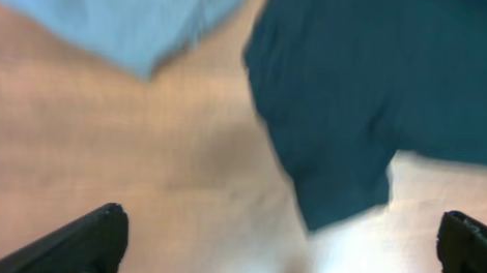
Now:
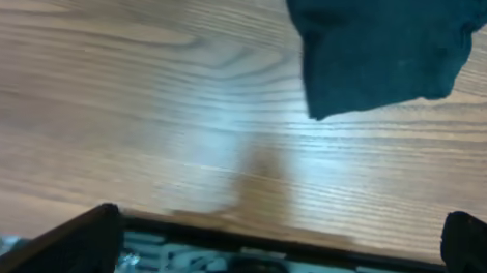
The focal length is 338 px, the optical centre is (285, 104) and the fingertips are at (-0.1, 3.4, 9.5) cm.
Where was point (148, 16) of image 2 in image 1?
[206, 185]
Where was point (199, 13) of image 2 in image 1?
[235, 179]
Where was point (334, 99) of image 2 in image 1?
[321, 216]
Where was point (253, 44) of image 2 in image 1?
[267, 191]
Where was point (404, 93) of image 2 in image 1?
[362, 204]
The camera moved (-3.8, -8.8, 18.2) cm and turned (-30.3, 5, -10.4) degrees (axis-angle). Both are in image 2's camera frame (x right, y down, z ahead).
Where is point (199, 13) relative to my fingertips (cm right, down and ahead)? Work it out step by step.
Match in image 1: (235, 179)
Lens distortion: small
With the camera's turn undone = (235, 179) rotated by (30.3, -5, 10.4) degrees = (205, -18)
Shift in y = -18 − 13 = -31 px
Pixels from centre = -18 − 104 = -122 px
Depth = (focal length × move down − pixels from centre × move ahead) ÷ shift = (338 × (-8.8) − (-122) × 18.2) ÷ (-31) = (-2974.4 − (-2220.4)) ÷ (-31) = -754 ÷ (-31) = 24.3 cm
Right of the camera = (x − centre x) × depth ÷ focal length = (199 − 285) × 24.3 ÷ 338 = -6.2 cm
Down from the camera = (y − centre y) × depth ÷ focal length = (13 − 104) × 24.3 ÷ 338 = -6.5 cm
From the fingertips = (right, down, depth) − fingertips = (-6.2, -6.5, 24.3) − (-0.1, 3.4, 9.5) = (-6.1, -9.9, 14.8) cm
Is that point where the fingertips would close? no
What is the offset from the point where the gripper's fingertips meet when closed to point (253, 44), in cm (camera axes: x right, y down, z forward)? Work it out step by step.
Match in image 1: (267, 191)
Lens distortion: small
With the camera's turn undone = (267, 191) rotated by (30.3, -5, 10.4) degrees = (237, 1)
Shift in y = 1 − 44 = -43 px
Pixels from centre = 1 − 104 = -103 px
Depth = (focal length × move down − pixels from centre × move ahead) ÷ shift = (338 × (-8.8) − (-103) × 18.2) ÷ (-43) = (-2974.4 − (-1874.6)) ÷ (-43) = -1099.8 ÷ (-43) = 25.6 cm
Right of the camera = (x − centre x) × depth ÷ focal length = (253 − 285) × 25.6 ÷ 338 = -2.4 cm
Down from the camera = (y − centre y) × depth ÷ focal length = (44 − 104) × 25.6 ÷ 338 = -4.5 cm
From the fingertips = (right, down, depth) − fingertips = (-2.4, -4.5, 25.6) − (-0.1, 3.4, 9.5) = (-2.3, -7.9, 16.1) cm
Is that point where the fingertips would close? no
